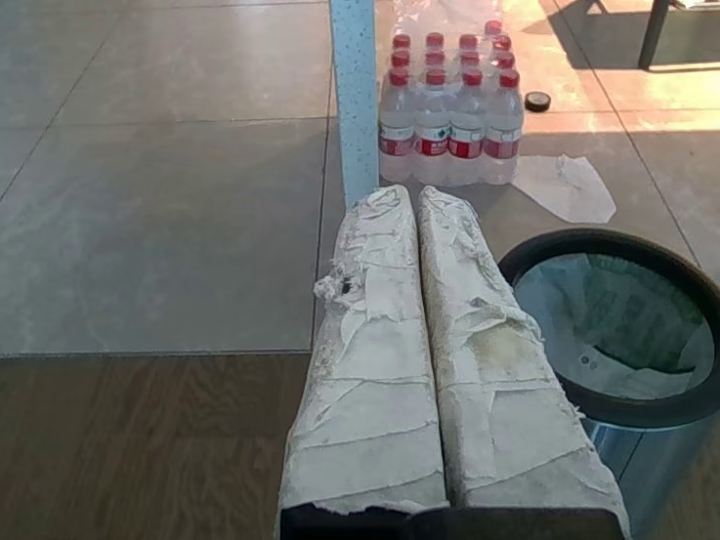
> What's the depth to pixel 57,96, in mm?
1488 millimetres
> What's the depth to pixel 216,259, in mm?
1076 millimetres
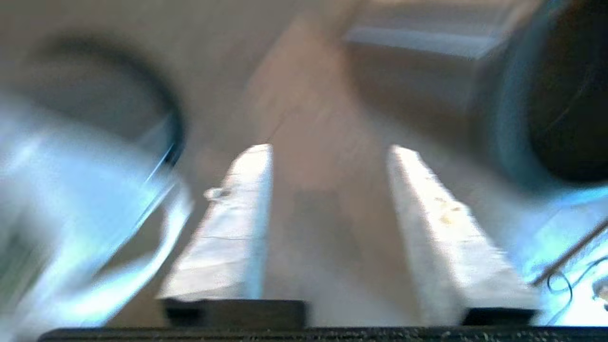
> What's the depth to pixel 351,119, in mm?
567 millimetres
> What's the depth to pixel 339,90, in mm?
540 millimetres
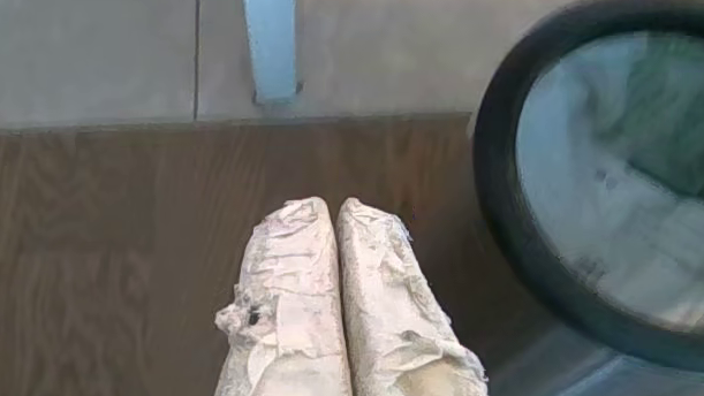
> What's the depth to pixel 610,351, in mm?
364 millimetres
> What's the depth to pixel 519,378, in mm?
479 millimetres
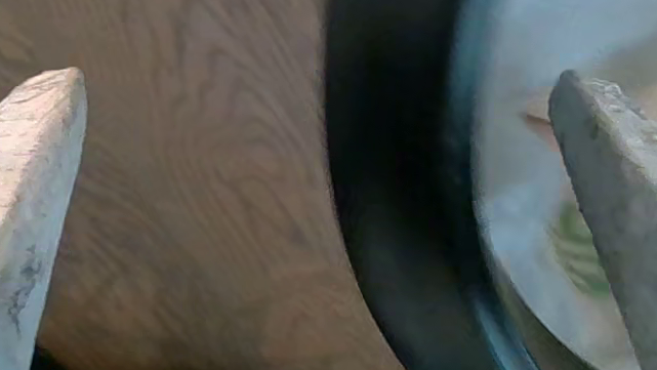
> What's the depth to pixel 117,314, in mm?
577 millimetres
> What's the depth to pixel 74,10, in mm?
431 millimetres
